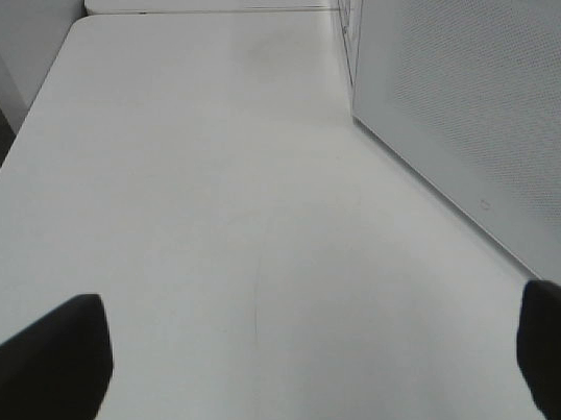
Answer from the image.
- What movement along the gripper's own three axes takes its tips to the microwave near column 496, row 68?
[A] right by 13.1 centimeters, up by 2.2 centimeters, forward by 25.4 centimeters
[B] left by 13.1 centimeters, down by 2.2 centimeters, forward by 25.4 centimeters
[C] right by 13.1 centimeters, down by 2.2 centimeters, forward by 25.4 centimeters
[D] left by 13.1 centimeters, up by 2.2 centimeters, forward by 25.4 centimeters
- A
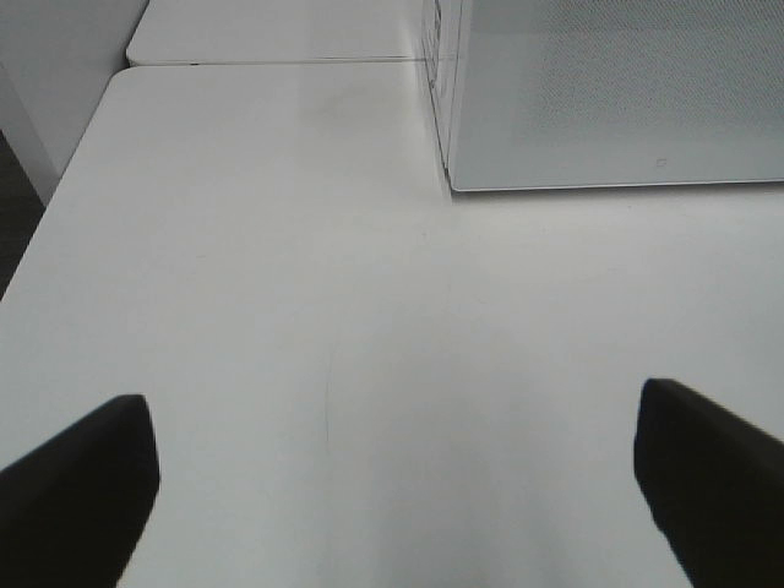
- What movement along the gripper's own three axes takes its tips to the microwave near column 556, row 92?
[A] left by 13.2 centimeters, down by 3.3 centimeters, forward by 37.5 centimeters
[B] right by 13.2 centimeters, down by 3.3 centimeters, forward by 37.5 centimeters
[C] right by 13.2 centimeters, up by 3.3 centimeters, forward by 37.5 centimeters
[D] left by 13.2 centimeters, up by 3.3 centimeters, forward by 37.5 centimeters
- C
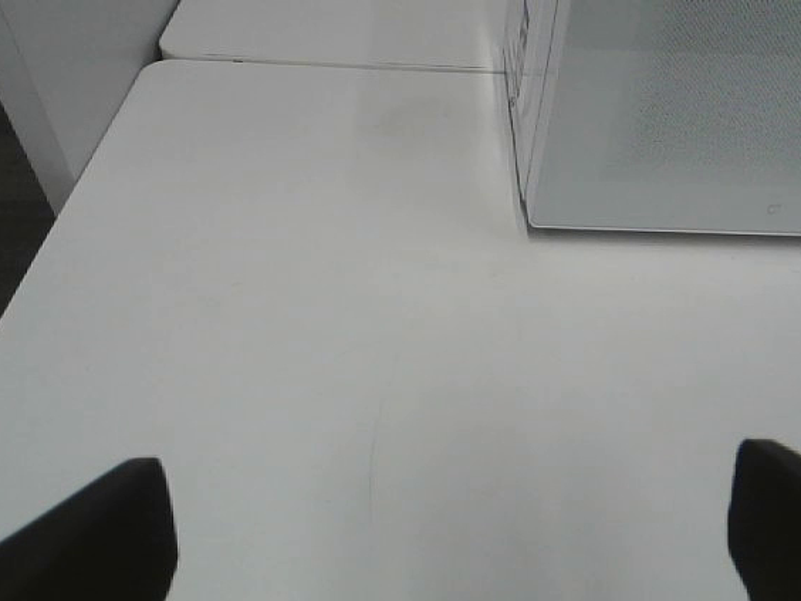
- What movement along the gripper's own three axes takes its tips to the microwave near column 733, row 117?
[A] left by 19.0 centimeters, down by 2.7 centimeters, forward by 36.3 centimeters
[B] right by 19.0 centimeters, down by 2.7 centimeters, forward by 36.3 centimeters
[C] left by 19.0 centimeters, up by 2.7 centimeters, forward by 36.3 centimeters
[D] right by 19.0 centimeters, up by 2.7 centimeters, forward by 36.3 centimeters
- D
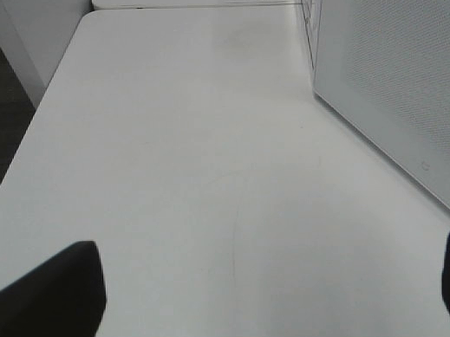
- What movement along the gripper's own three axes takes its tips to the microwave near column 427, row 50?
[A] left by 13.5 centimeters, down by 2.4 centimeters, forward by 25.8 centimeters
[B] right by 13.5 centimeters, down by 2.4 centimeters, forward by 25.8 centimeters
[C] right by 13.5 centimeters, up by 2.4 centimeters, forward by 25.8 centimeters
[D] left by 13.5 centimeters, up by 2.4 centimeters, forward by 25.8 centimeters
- C
